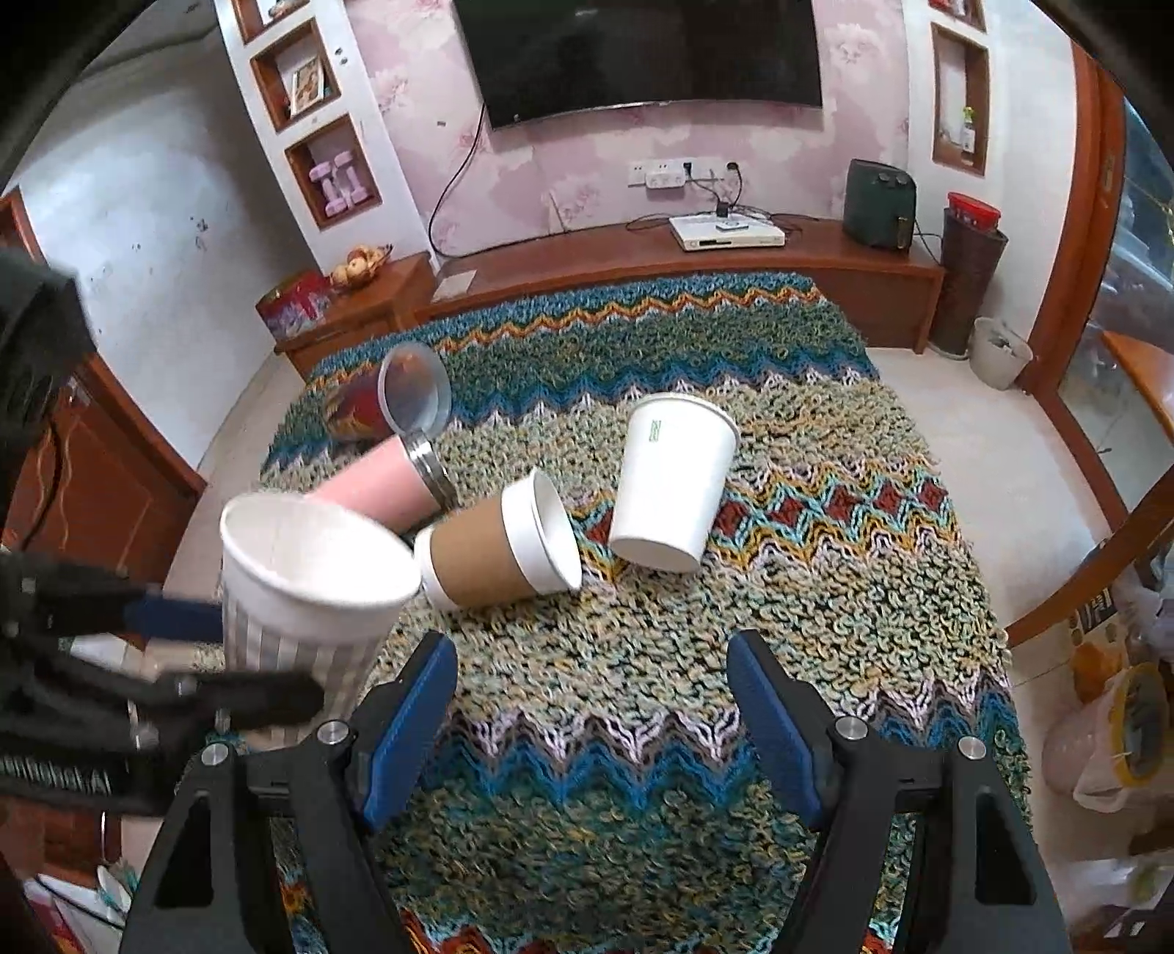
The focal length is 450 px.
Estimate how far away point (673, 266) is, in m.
1.111
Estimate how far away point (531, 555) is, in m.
0.225
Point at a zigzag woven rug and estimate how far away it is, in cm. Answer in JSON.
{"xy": [593, 803], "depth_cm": 19.9}
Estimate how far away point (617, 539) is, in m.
0.237
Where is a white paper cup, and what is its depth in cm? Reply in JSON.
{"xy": [682, 442], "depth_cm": 23.9}
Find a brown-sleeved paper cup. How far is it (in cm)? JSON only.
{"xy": [511, 548], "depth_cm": 22.7}
